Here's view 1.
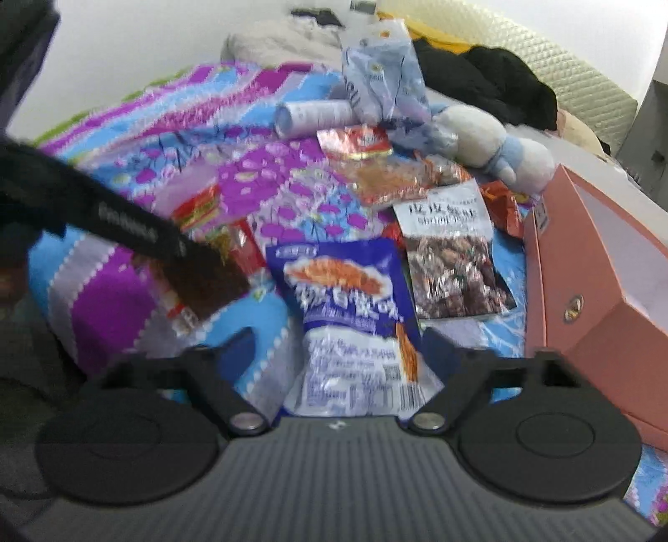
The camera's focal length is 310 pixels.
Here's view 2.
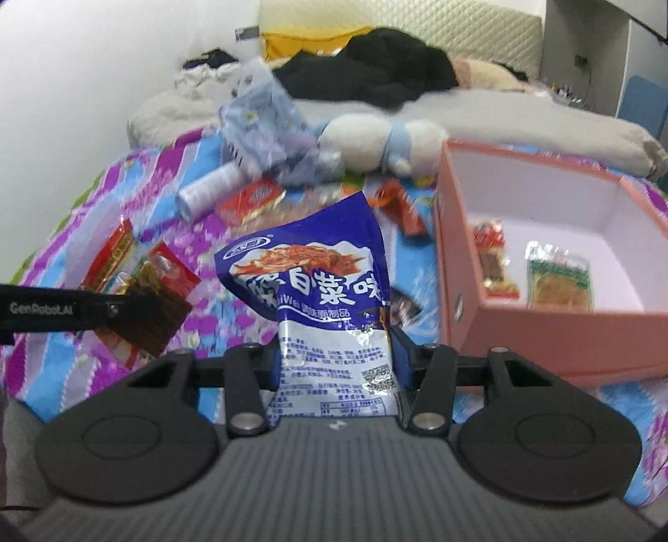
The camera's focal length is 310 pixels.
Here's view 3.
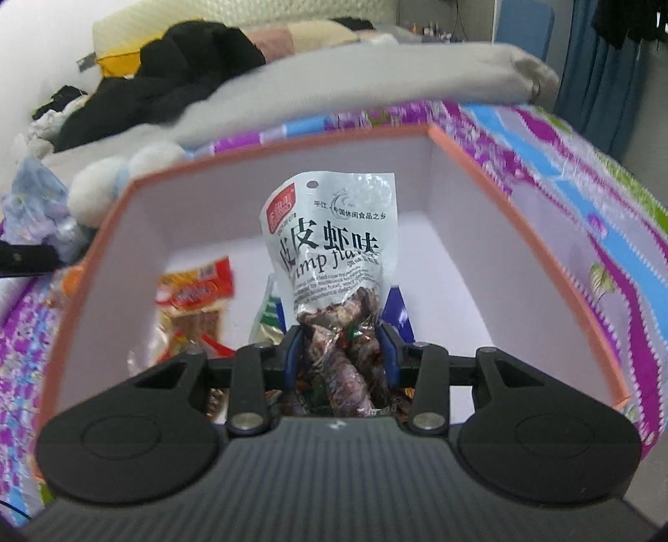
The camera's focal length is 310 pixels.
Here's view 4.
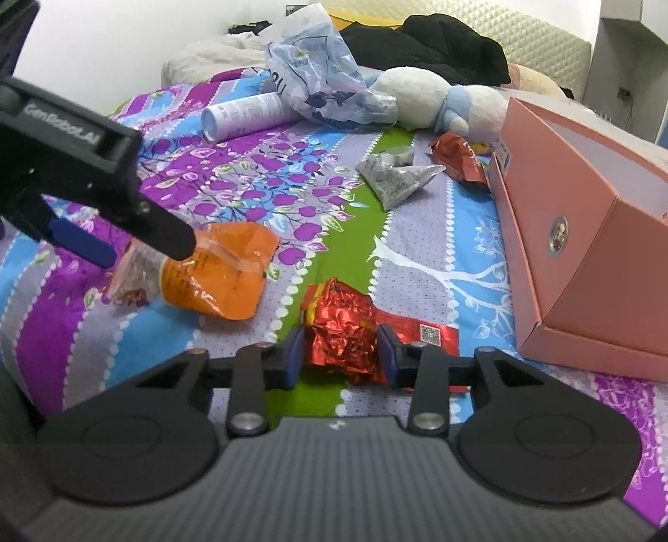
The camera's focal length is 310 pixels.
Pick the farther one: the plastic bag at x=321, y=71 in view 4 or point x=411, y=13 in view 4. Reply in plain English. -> Point x=411, y=13 in view 4.
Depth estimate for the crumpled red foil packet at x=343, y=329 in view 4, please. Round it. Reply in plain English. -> About 14 cm.
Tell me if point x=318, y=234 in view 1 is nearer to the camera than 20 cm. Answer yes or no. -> no
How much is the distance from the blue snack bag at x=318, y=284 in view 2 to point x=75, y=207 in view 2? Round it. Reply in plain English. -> Looks like 77 cm.
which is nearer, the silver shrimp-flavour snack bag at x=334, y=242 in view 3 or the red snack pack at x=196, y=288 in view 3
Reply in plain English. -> Closer: the silver shrimp-flavour snack bag
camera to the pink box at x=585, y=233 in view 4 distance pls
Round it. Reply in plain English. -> The pink box at x=585, y=233 in view 4 sits about 13 cm away.
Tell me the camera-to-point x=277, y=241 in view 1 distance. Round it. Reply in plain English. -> About 27 cm from the camera.
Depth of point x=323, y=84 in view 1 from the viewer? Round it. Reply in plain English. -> I'd estimate 57 cm.
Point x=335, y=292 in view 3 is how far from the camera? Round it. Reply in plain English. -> The depth is 14 cm.
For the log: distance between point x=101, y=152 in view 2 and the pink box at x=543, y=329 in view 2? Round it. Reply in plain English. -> That's roughly 161 cm.
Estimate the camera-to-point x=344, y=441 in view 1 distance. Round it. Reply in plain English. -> It's 5 cm away.
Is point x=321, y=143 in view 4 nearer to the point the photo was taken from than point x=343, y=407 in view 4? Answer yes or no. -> no
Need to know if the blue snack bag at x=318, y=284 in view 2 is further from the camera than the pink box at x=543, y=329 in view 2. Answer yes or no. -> no
